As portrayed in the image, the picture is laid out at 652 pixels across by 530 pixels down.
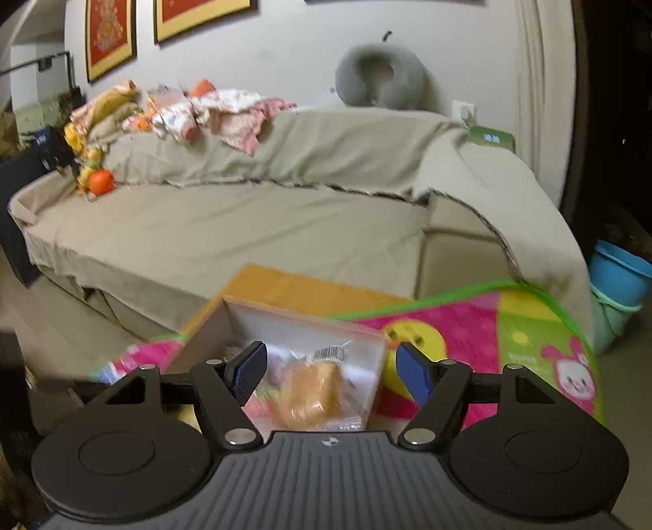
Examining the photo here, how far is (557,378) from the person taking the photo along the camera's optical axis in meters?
0.297

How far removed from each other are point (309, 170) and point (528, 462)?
111.6 cm

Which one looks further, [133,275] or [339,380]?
[133,275]

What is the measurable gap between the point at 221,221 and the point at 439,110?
90.3cm

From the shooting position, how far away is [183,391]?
80 mm

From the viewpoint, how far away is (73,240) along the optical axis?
3.019 ft

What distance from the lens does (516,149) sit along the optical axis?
76.5cm

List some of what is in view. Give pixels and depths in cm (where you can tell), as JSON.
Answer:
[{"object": "box", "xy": [252, 314], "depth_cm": 34.9}, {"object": "blue bucket", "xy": [619, 277]}, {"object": "bun", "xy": [313, 391], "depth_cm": 25.8}]

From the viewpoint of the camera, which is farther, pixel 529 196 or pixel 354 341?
pixel 529 196

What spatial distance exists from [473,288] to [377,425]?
0.801 feet

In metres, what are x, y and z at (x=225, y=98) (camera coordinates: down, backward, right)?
(-0.733, -1.043, -0.432)

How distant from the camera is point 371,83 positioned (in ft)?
3.217

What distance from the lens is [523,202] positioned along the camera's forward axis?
0.429m

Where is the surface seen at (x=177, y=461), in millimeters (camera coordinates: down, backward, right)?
(35, -45, -29)

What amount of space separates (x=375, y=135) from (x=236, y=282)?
71.8cm

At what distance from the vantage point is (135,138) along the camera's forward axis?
1.286 m

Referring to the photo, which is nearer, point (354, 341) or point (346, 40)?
point (354, 341)

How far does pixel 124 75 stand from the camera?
132.8 cm
